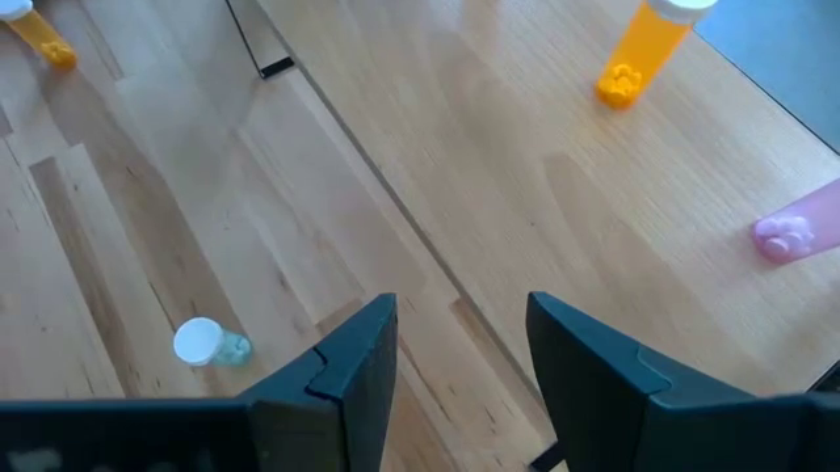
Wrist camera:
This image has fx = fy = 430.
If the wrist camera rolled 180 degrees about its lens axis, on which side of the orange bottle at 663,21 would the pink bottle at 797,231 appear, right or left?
left

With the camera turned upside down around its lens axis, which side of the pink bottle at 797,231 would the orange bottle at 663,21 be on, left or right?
right

